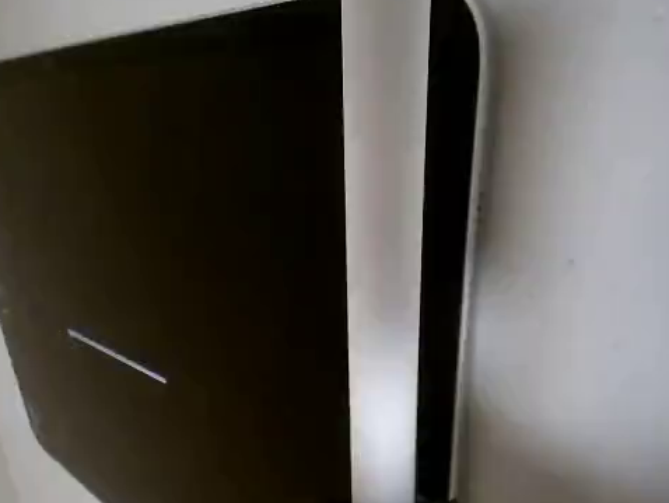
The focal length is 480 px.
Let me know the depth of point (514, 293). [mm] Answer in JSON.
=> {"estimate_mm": 77}
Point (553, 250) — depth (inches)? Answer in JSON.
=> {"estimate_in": 2.9}
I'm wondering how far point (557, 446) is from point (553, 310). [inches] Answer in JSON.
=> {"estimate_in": 0.9}
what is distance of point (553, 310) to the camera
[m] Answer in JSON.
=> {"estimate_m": 0.074}
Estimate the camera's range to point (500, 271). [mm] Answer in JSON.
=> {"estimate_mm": 78}
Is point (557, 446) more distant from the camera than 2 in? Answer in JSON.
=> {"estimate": true}
